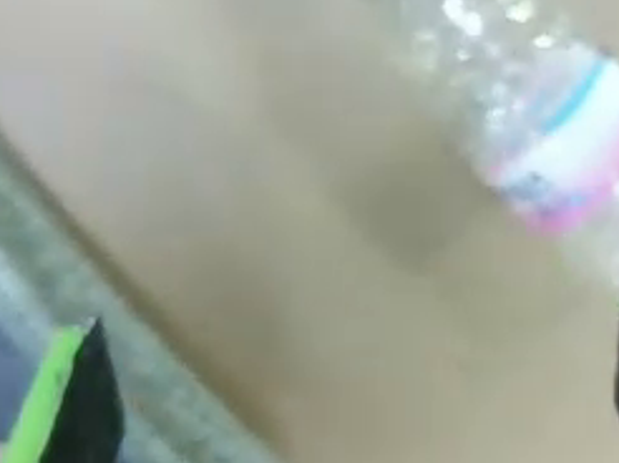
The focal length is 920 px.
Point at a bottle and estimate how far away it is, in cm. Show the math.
Location: (554, 124)
Edges: (466, 151), (582, 35)
Size in the image = sqrt((582 - 466)^2 + (151 - 35)^2) = 164 px
Actual size: about 5.1 cm
Distance = focal length * actual size / size in the image = 920 * 5.1 / 164 = 28.6 cm
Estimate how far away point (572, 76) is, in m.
0.27
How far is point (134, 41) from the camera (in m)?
0.29
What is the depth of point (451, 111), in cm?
28.8
